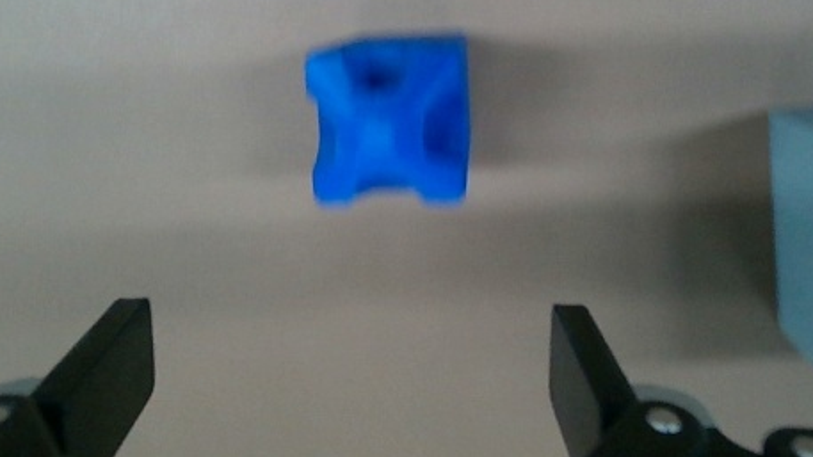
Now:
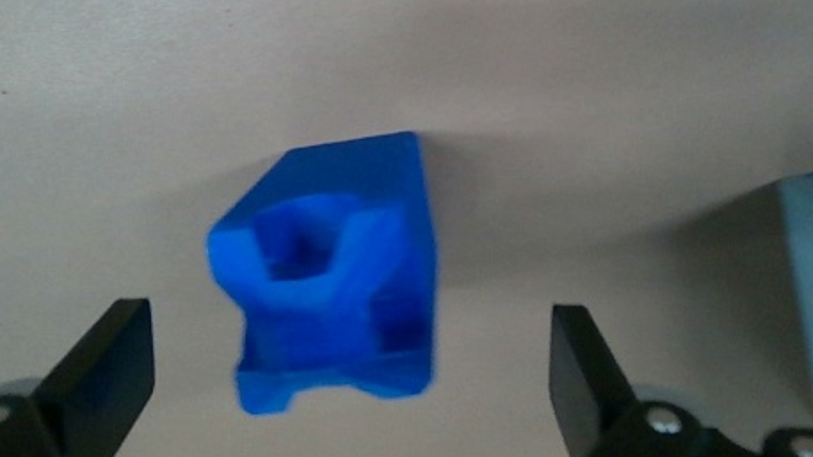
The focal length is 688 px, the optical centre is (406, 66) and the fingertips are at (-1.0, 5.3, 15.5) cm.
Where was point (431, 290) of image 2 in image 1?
[465, 160]
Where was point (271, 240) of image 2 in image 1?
[352, 73]
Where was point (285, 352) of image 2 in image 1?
[356, 155]
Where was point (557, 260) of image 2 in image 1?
[570, 159]
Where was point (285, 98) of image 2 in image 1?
out of view
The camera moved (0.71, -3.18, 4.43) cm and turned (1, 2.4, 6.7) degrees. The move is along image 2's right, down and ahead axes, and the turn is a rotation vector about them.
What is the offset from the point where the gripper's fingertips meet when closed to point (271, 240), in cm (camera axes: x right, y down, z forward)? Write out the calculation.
In image 1: (352, 73)
Lens distortion: small
Without the rotation = (352, 73) rotated by (-1, -2.4, -6.7) degrees = (325, 93)
Parallax in y = 93 − 240 = -147 px
Pixels from centre = 93 − 66 = 27 px
Depth = (focal length × move down − pixels from centre × move ahead) / parallax = (688 × (-3.18) − 27 × 4.43) / (-147) = (-2187.84 − 119.61) / (-147) = -2307.45 / (-147) = 15.7 cm
Right of the camera = (x − centre x) × depth / focal length = (271 − 406) × 15.7 / 688 = -3.1 cm
Down from the camera = (y − centre y) × depth / focal length = (240 − 66) × 15.7 / 688 = 4.0 cm
Offset = (right, down, depth) − fingertips = (-3.1, 4.0, 15.7) − (-1.0, 5.3, 15.5) = (-2.1, -1.3, 0.2) cm
Between the fingers? maybe
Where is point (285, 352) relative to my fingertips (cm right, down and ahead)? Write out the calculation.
In image 1: (356, 155)
Lens distortion: small
Without the rotation = (356, 155) rotated by (-1, -2.4, -6.7) degrees = (338, 175)
Parallax in y = 175 − 352 = -177 px
Pixels from centre = 175 − 66 = 109 px
Depth = (focal length × move down − pixels from centre × move ahead) / parallax = (688 × (-3.18) − 109 × 4.43) / (-177) = (-2187.84 − 482.87) / (-177) = -2670.71 / (-177) = 15.1 cm
Right of the camera = (x − centre x) × depth / focal length = (285 − 406) × 15.1 / 688 = -2.7 cm
Down from the camera = (y − centre y) × depth / focal length = (352 − 66) × 15.1 / 688 = 6.3 cm
Offset = (right, down, depth) − fingertips = (-2.7, 6.3, 15.1) − (-1.0, 5.3, 15.5) = (-1.7, 1.0, -0.4) cm
Between the fingers? yes
